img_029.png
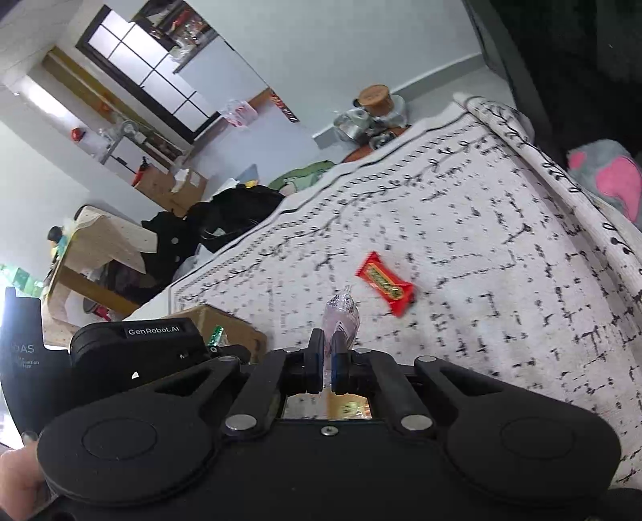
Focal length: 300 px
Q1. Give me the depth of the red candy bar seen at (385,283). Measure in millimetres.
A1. 287mm

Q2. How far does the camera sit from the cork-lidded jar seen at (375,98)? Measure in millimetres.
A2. 1062mm

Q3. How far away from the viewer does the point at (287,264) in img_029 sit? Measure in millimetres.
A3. 406mm

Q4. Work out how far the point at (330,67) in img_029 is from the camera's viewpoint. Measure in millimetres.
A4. 1070mm

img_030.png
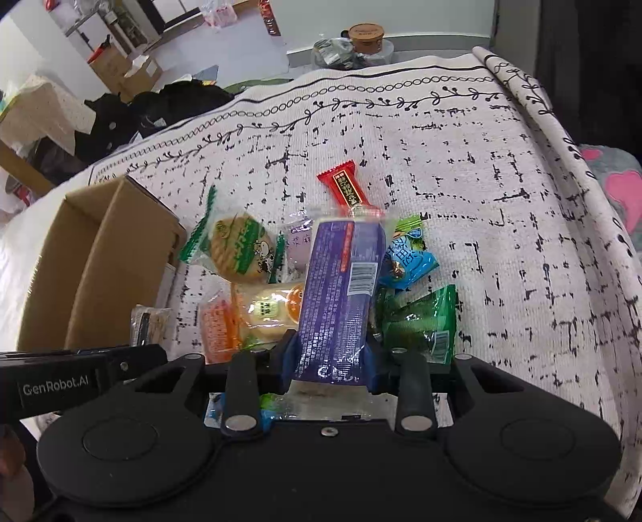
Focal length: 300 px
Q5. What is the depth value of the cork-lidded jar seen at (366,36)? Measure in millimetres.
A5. 875mm

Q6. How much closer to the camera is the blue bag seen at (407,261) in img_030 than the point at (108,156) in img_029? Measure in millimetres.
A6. 1842mm

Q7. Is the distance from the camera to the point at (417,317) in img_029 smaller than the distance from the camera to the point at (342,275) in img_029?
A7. yes

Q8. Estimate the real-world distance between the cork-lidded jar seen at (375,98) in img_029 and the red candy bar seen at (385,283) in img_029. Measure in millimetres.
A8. 1040mm

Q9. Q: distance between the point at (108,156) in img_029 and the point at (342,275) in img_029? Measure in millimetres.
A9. 2815mm

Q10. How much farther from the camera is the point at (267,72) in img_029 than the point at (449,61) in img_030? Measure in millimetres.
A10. 765mm

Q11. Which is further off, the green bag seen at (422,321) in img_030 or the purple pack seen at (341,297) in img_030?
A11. the green bag

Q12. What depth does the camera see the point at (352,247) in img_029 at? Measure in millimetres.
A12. 356mm

